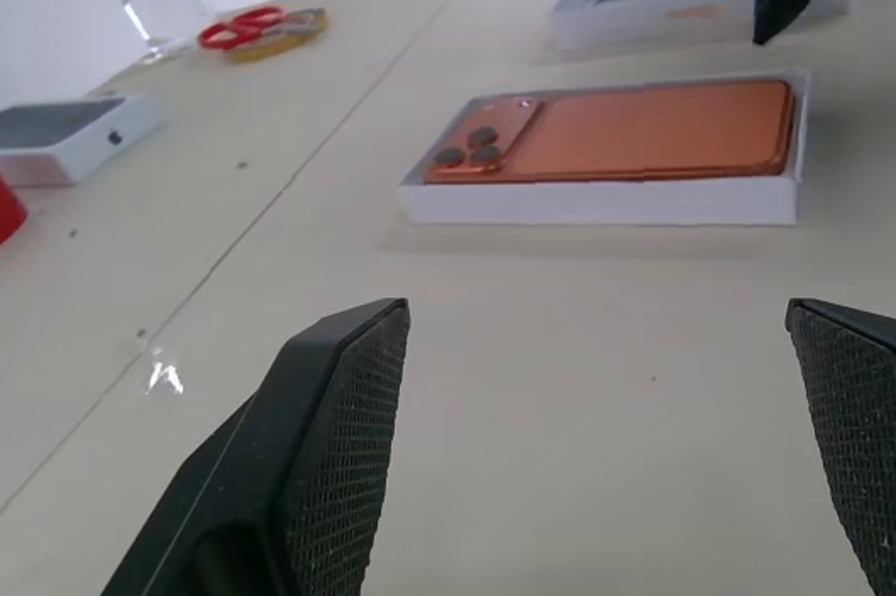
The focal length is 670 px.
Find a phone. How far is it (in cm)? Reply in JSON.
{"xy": [729, 127], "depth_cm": 27.2}
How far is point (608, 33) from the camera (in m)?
0.427
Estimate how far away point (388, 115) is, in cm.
43.0
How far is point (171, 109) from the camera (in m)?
0.569
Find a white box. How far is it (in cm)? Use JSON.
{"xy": [722, 200], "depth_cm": 25.0}
